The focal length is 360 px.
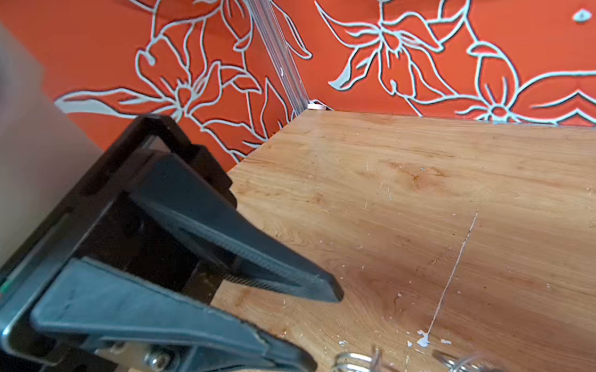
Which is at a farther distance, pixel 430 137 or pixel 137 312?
pixel 430 137

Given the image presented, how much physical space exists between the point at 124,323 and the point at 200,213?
0.125 ft

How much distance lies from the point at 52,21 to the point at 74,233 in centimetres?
64.9

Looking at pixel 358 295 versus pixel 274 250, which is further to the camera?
pixel 358 295

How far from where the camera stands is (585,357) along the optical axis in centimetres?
24.6

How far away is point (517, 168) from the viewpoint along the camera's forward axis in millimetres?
436

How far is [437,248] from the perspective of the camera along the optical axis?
0.40m

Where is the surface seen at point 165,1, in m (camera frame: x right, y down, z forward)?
(-0.240, -0.327, 0.742)

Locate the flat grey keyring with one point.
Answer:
(472,369)

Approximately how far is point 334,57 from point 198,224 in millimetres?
711

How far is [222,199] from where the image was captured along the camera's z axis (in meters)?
0.14

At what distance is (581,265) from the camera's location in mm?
300

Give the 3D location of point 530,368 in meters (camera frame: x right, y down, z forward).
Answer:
(0.190, 0.141, 0.261)

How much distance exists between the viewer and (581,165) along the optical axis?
39.0 centimetres

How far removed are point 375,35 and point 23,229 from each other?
0.63m

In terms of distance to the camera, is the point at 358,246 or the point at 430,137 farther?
the point at 430,137

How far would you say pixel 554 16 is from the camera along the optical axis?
0.42m

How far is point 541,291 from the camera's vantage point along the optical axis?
0.30m
